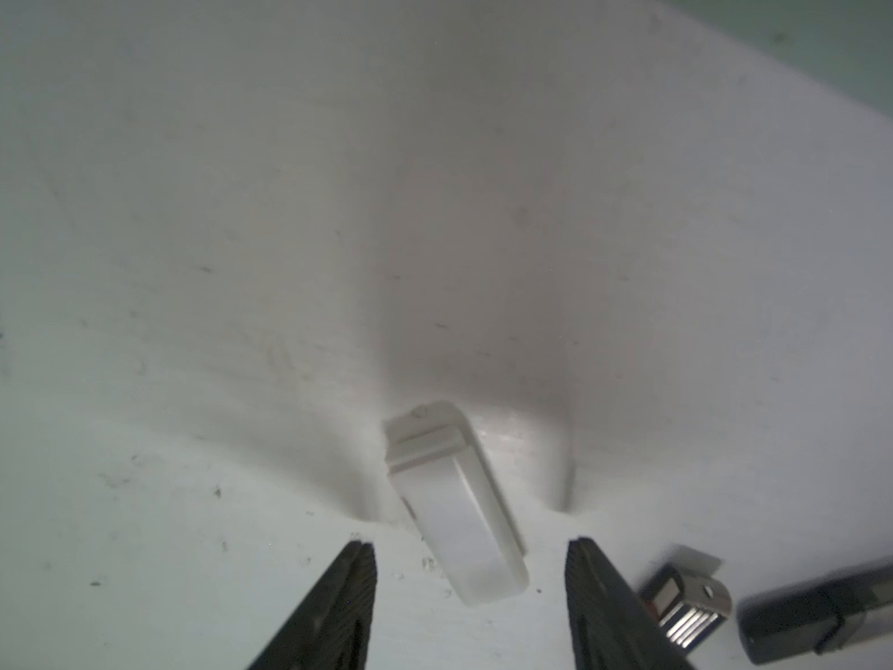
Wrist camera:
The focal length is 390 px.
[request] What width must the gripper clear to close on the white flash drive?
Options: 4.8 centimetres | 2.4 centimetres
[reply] 2.4 centimetres
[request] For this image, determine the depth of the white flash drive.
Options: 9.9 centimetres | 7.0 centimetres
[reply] 9.9 centimetres
